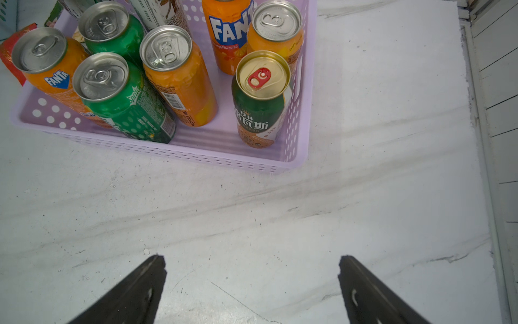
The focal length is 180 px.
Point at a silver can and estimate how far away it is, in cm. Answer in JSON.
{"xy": [157, 15], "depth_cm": 21.1}
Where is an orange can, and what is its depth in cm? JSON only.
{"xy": [175, 69], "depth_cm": 18.4}
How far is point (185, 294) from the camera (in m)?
0.23
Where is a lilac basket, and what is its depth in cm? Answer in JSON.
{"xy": [213, 144], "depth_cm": 28.3}
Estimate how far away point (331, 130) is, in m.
0.29
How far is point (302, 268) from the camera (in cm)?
24.0
